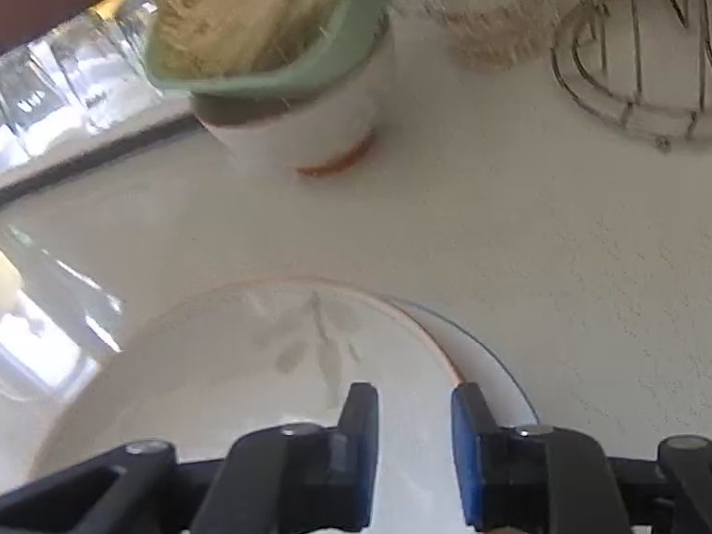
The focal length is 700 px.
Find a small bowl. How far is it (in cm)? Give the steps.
Pixel: (321, 136)
Opposite edges: (228, 147), (389, 88)
Size in pixels = sqrt((389 - 228)^2 + (147 - 88)^2) = 171 px
Real size: about 8.9 cm
Distance = focal length * real size / size in pixels = 700 * 8.9 / 171 = 36.4 cm
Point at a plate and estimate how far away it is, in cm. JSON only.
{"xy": [248, 357], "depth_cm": 27.5}
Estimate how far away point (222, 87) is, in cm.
31.3
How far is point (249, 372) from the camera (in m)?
0.276
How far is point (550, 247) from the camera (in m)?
0.304
